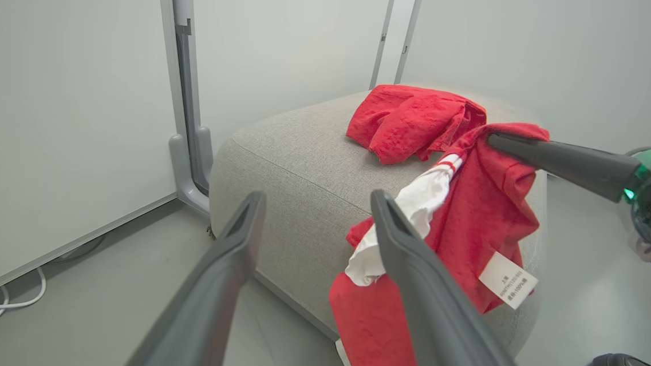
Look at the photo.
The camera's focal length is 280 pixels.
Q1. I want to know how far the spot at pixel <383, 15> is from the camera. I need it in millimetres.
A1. 1273 mm.

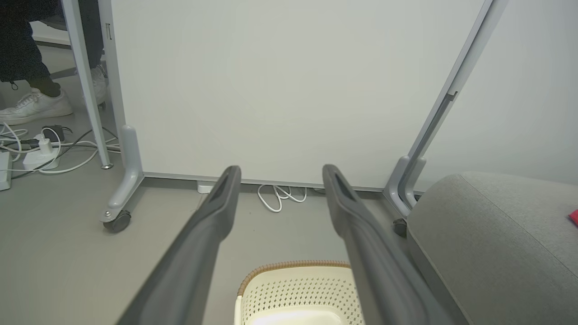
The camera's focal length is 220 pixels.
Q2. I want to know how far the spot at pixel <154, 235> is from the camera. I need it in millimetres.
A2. 619 mm.

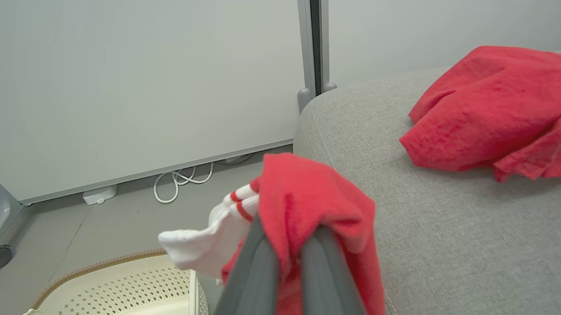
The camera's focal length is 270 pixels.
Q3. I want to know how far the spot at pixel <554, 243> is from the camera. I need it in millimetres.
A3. 181 mm.

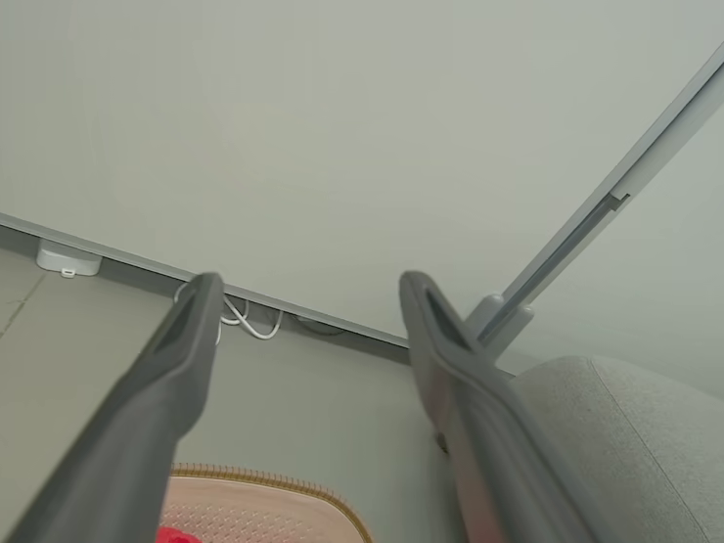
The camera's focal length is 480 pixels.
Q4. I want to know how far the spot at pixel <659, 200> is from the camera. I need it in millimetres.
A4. 824 mm.

